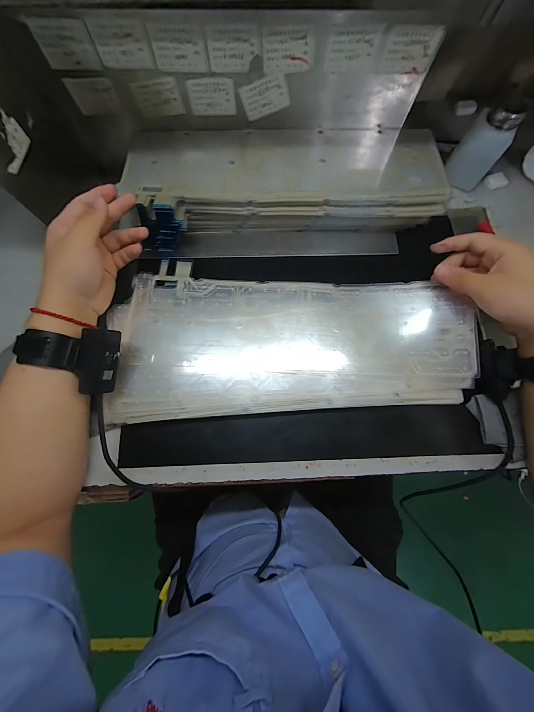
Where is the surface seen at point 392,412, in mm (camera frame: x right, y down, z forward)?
(157, 71, 321)

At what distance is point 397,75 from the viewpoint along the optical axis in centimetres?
31.3

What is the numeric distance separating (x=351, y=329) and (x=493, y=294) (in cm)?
15.1

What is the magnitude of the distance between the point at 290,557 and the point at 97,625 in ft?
1.116

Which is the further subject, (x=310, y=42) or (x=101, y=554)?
(x=101, y=554)

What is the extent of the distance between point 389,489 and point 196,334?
0.507 meters

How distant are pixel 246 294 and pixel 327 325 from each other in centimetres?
11.4

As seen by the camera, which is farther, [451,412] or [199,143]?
[199,143]

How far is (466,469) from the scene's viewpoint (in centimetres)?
30.9

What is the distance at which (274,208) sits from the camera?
349mm

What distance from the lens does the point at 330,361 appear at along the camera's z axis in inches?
12.50

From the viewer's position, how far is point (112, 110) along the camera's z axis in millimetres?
346

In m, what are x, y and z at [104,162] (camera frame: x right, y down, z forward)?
(-0.267, -0.318, 0.421)

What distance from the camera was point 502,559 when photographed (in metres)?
1.046

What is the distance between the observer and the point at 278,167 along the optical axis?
1.146 ft

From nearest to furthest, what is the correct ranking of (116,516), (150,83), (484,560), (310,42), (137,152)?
(310,42) → (150,83) → (137,152) → (116,516) → (484,560)

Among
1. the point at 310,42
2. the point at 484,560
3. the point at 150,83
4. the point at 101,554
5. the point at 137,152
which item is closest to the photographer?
the point at 310,42

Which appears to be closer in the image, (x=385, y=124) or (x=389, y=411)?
(x=389, y=411)

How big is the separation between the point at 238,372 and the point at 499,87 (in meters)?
0.722

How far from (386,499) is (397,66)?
0.677 m

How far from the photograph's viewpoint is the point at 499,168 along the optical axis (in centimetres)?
43.1

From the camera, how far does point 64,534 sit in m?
0.272

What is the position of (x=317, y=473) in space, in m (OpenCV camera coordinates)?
(0.060, 0.140, 0.306)
